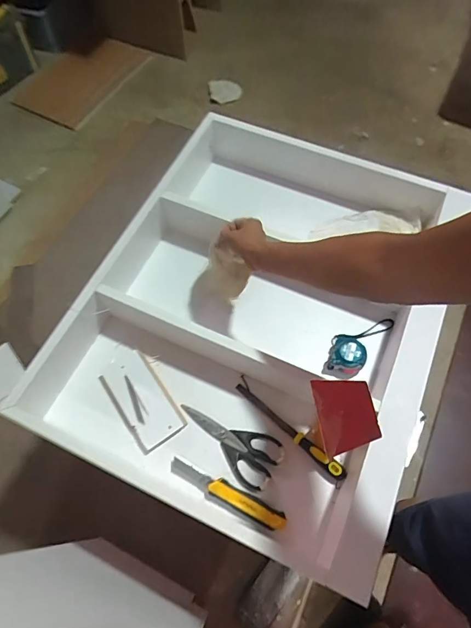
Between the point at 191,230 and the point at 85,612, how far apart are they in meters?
0.720

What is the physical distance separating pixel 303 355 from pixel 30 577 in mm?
613

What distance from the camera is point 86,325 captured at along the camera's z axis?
79.8cm

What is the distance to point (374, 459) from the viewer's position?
64.5cm

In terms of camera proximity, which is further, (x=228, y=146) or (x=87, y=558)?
(x=228, y=146)

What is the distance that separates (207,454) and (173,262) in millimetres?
425

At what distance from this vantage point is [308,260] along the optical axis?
21.86 inches

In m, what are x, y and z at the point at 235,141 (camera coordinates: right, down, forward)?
(-0.001, -0.439, 1.031)

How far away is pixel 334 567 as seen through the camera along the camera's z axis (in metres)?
0.573

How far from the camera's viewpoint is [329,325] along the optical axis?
0.858 metres

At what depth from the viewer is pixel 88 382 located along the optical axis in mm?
817

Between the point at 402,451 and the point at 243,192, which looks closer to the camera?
the point at 402,451

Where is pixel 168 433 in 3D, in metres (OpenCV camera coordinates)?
(-0.125, 0.223, 0.759)

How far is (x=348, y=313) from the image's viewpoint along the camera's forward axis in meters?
0.855

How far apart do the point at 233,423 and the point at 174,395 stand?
0.425ft

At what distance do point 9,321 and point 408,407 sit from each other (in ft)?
4.749

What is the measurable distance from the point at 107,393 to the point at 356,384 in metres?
0.487

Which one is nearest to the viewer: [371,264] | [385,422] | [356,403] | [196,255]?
[371,264]

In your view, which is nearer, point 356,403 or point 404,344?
point 356,403

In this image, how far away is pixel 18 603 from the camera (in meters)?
0.541

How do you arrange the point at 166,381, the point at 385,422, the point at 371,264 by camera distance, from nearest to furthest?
the point at 371,264
the point at 385,422
the point at 166,381

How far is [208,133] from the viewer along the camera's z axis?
3.049 ft

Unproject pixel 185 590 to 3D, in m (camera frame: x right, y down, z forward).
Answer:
(-0.126, 0.692, 1.014)
